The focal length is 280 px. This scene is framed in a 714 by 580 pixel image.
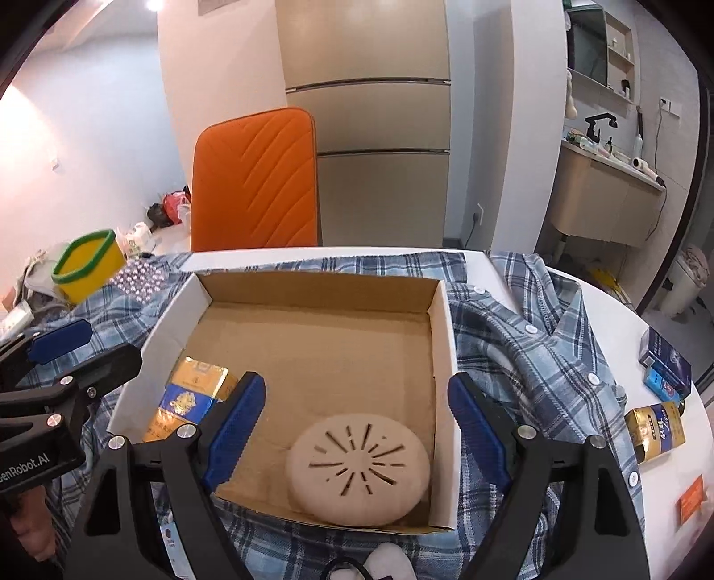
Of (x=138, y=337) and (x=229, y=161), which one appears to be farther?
(x=229, y=161)

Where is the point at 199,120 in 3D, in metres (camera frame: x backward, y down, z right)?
(-1.098, -1.013, -0.881)

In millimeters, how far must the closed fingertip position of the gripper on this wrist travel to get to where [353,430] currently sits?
49

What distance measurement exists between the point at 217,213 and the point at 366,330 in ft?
1.696

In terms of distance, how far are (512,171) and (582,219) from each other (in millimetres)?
453

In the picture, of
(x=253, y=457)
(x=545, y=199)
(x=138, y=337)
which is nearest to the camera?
(x=253, y=457)

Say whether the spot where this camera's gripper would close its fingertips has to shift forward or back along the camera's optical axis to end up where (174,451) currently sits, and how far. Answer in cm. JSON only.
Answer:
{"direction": "back", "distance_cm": 7.4}

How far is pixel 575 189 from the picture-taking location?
0.810 meters

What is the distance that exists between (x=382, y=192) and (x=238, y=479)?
910mm

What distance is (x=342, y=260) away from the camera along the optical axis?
31.7 cm

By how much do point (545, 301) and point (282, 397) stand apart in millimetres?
262

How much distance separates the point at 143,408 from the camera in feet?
0.534

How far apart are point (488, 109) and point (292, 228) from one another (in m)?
1.033

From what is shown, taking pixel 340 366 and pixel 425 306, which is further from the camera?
pixel 425 306

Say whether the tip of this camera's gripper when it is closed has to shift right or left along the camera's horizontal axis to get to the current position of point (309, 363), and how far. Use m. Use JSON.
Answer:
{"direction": "left", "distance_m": 0.038}

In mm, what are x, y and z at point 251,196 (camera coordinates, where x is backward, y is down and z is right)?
(-508, -217, -218)

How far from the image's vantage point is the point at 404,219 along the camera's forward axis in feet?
3.133

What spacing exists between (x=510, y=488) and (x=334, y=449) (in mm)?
115

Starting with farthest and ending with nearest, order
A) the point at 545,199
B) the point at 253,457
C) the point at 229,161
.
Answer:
the point at 545,199
the point at 229,161
the point at 253,457

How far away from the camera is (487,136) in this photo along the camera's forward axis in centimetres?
94.9

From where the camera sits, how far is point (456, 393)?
0.095m

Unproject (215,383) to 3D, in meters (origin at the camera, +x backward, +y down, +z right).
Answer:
(-0.179, 0.062, -0.106)

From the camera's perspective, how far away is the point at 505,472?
54 mm

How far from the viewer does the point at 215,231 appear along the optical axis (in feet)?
1.906

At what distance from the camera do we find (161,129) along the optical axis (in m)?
1.998

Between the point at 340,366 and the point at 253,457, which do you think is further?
the point at 340,366

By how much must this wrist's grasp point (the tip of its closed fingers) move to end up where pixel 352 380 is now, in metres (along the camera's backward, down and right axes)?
(-0.071, 0.023, -0.004)
